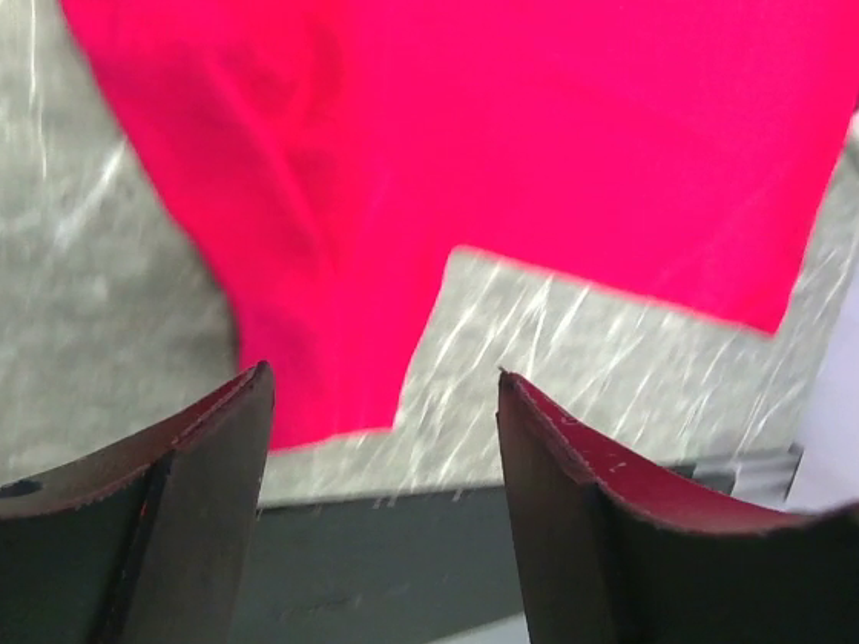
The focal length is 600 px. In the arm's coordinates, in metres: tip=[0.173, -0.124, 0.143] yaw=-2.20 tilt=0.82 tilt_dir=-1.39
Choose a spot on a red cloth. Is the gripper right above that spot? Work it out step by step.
Red cloth: at (614, 114)
Spot straight below the gripper: (206, 266)
Gap right in the picture ≈ 0.258 m
Gap up in the picture ≈ 0.063 m
Picture right, in the arm's axes = (cos(yaw), sin(yaw)) = (cos(-2.20), sin(-2.20)) = (-0.589, -0.808)
Picture up, in the arm's axes = (-sin(yaw), cos(yaw)) = (0.808, -0.589)
Move = gap right × picture right + gap up × picture up = 0.258 × (-0.589, -0.808) + 0.063 × (0.808, -0.589) = (-0.101, -0.246) m
Target = tip + move = (0.173, -0.124) + (-0.101, -0.246) = (0.072, -0.370) m
Distance to move = √((-0.101)² + (-0.246)²) = 0.266 m
Lined up (within 0.02 m)? 0.266 ≥ 0.02, so no
